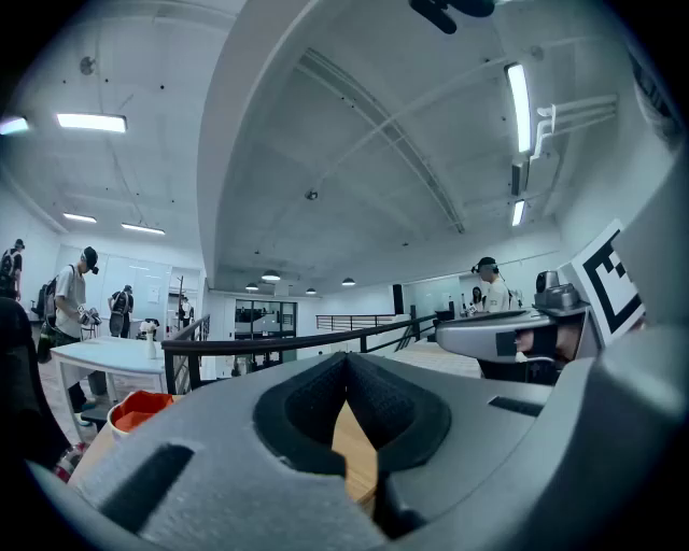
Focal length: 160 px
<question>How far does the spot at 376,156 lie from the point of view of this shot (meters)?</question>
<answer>2.26 m.</answer>
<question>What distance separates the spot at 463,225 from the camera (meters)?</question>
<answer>4.20 m.</answer>
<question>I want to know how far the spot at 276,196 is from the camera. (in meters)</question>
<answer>2.96 m.</answer>
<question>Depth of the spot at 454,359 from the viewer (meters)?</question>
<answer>1.10 m.</answer>
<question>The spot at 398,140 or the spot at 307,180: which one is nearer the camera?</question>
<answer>The spot at 398,140.</answer>
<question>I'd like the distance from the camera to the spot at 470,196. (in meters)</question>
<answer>3.01 m.</answer>
